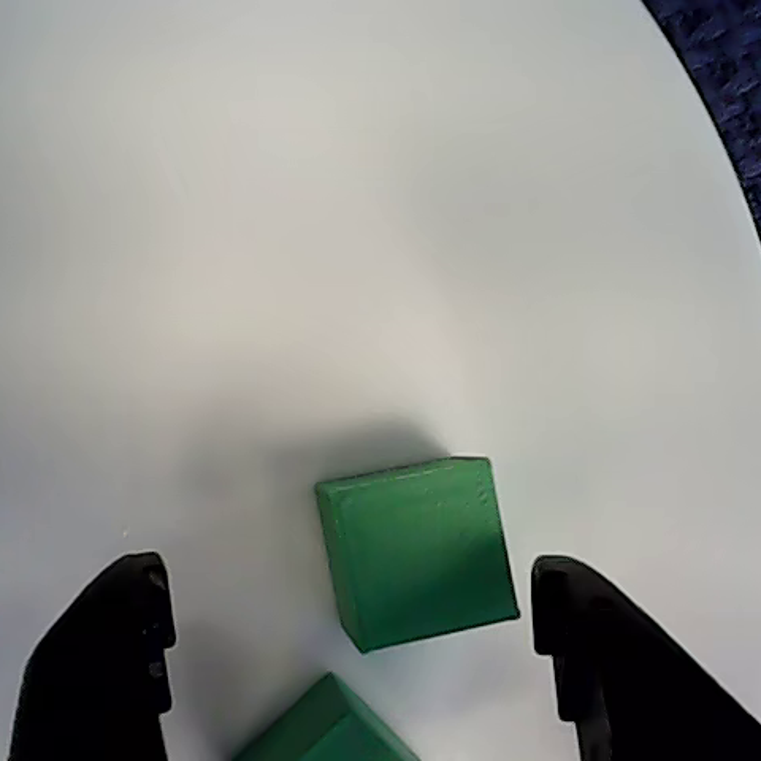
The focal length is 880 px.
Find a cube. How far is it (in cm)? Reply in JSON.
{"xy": [416, 547], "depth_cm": 11.2}
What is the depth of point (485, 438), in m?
0.130
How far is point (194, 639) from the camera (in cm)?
11.7
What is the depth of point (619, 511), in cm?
13.5
